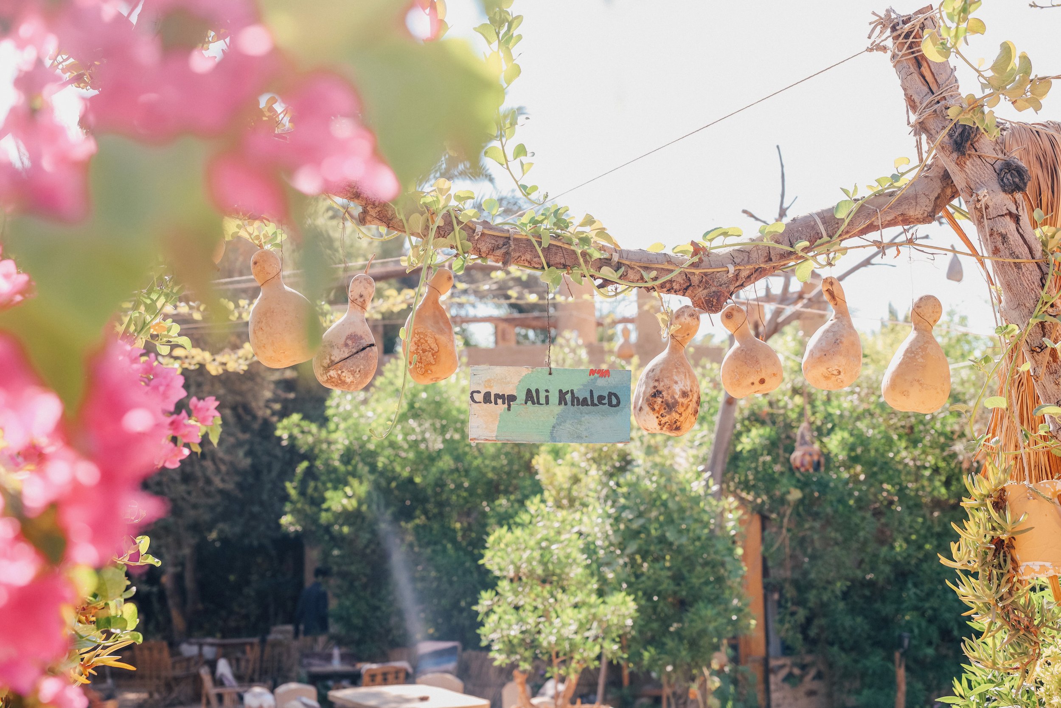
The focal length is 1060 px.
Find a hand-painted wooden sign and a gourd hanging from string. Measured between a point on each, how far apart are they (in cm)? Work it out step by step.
Hand-painted wooden sign: at (548, 404), depth ~ 203.0 cm
Gourd hanging from string: at (671, 382), depth ~ 200.4 cm
Offset in the image plane ~ 23.4 cm
Depth offset = 203.0 - 200.4 = 2.6 cm
Total distance = sqrt(offset in the image plane**2 + depth offset**2) = sqrt(23.4**2 + 2.6**2) = 23.5 cm
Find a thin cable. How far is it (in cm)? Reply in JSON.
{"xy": [701, 128], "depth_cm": 226.8}
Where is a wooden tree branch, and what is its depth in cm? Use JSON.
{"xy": [715, 262], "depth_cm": 202.1}
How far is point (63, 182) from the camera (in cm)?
80.0
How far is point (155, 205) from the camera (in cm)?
79.7
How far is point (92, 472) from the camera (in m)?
0.820
